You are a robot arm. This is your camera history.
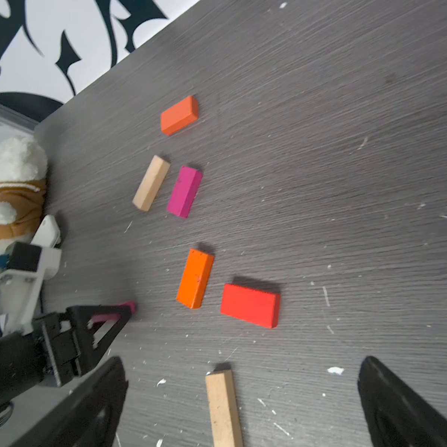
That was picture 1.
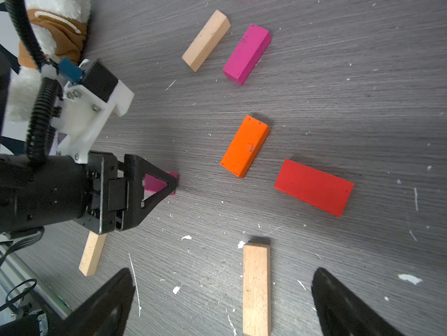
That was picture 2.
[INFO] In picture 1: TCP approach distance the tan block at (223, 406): 8.2 cm
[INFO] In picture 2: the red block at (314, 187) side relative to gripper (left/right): right
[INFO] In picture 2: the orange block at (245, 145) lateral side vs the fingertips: right
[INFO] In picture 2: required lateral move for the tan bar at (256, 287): right
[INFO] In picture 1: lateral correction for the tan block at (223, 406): left
